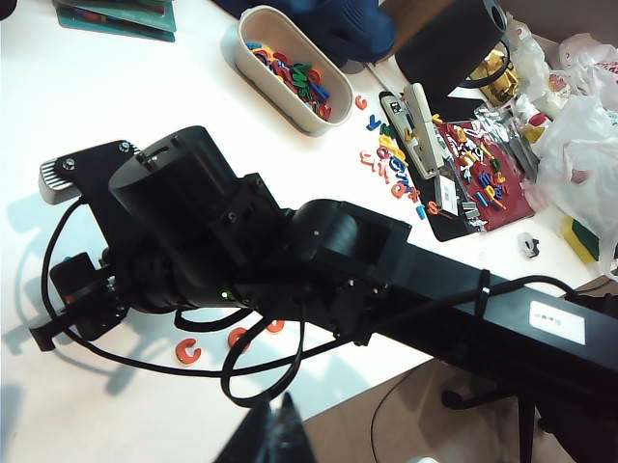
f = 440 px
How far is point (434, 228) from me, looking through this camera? 28.7in
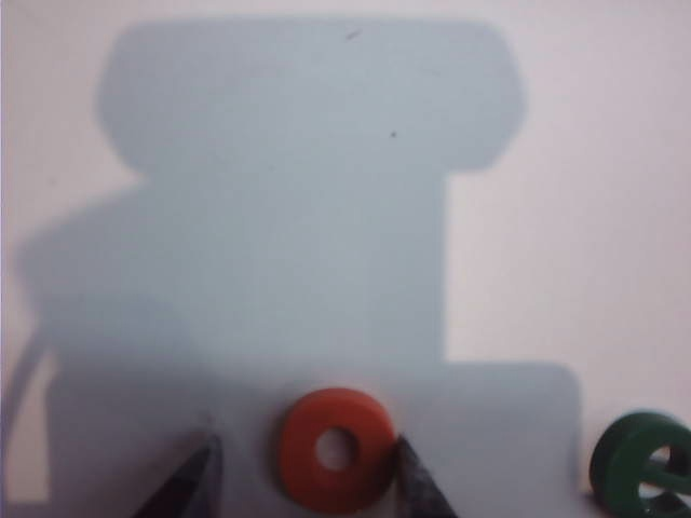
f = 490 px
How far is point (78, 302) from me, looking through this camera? 3.8in
